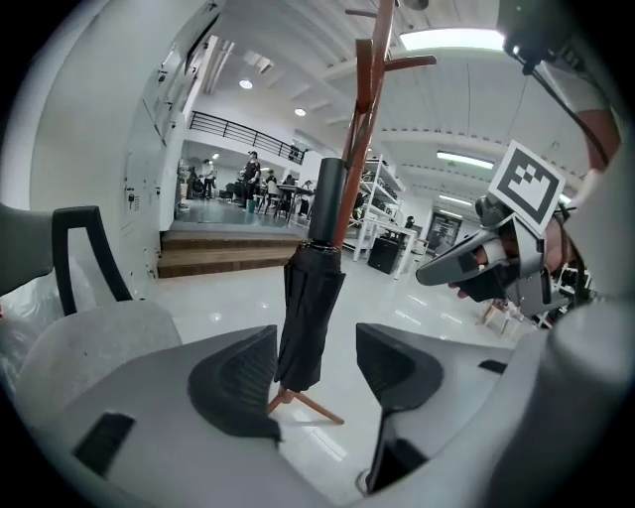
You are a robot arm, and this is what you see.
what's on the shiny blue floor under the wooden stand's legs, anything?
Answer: the floor's white, and nothing's clearly there
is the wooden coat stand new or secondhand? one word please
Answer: unknown
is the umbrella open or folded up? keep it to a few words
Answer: folded up
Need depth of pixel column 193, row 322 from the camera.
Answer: 60.9 cm from the camera.
